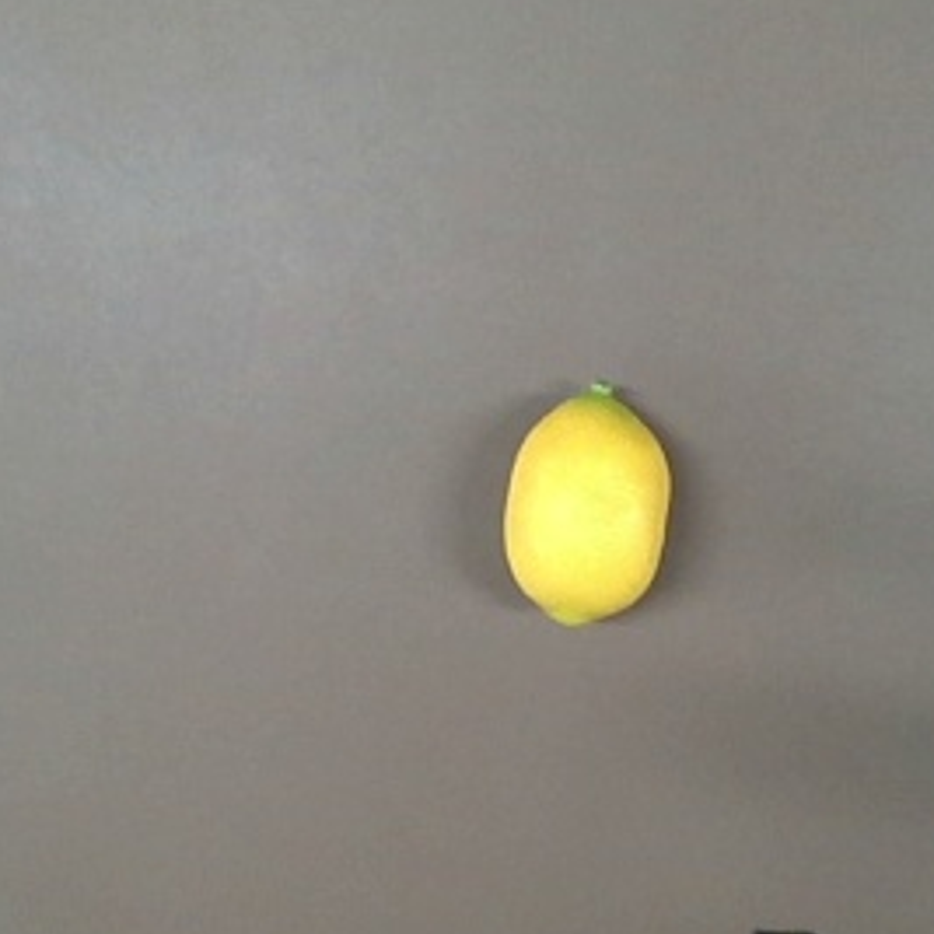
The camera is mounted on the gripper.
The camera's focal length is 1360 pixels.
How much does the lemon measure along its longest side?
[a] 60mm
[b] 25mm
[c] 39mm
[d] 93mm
[d] 93mm
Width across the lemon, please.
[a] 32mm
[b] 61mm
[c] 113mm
[b] 61mm
